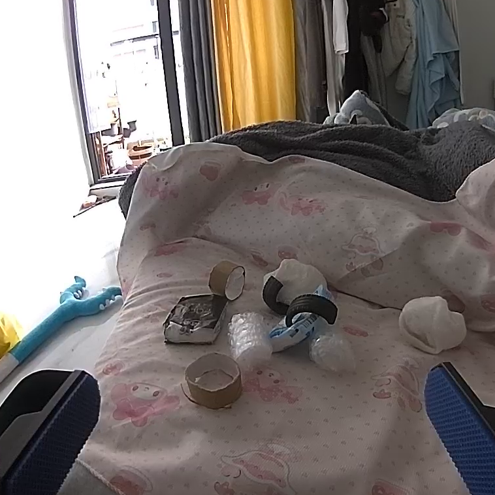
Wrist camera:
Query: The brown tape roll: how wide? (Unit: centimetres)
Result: 4.8 cm
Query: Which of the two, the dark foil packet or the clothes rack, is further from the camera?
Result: the clothes rack
